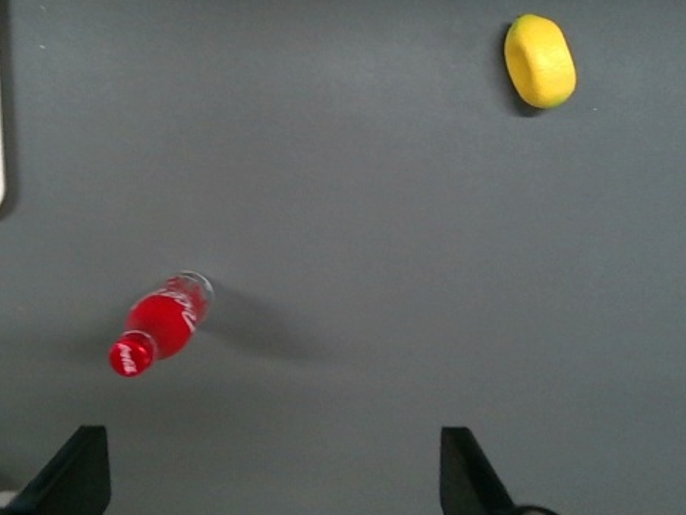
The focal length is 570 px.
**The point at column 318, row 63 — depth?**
53.2 cm.

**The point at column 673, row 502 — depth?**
63.3 cm.

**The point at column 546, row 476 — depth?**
61.7 cm.

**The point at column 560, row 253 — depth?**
57.9 cm.

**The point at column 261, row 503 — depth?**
60.0 cm.

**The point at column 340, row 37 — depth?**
53.0 cm.

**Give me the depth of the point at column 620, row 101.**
56.0 cm.

